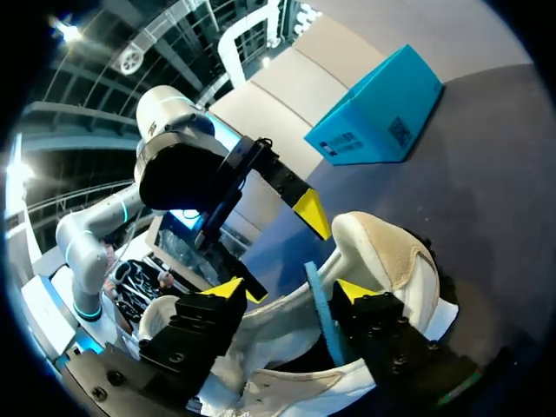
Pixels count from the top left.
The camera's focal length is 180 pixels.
1. Depth reading at the point at (x=199, y=283)?
92.5 inches
2. Give the depth of the point at (x=407, y=167) relative to the camera.
10.0 inches
3. Let me know the depth of the point at (x=327, y=245).
12.6 inches
4. The point at (x=384, y=250) is how far from the camera?
3.5 inches
